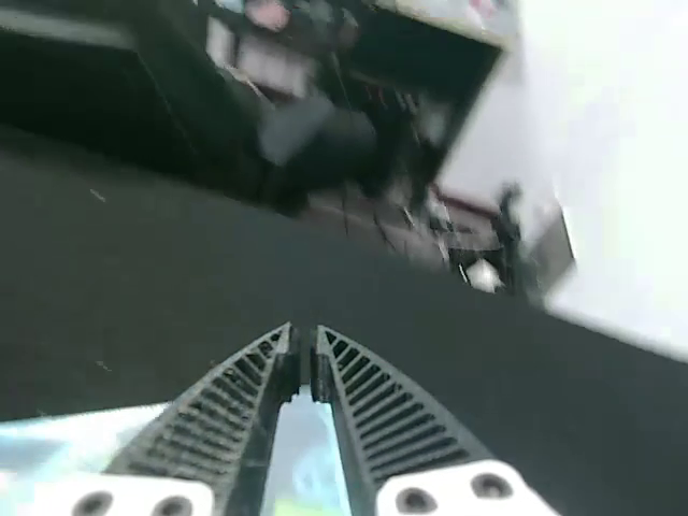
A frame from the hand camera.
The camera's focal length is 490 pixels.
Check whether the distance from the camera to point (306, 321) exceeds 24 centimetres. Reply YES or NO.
YES
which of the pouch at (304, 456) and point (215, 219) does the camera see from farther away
Point (215, 219)
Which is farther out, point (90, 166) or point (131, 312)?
Point (90, 166)
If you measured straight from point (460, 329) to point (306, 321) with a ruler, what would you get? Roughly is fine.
12 centimetres
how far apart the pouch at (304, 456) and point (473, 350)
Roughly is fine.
16 centimetres
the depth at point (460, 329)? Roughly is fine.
39 centimetres
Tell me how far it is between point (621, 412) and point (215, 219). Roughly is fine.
35 centimetres
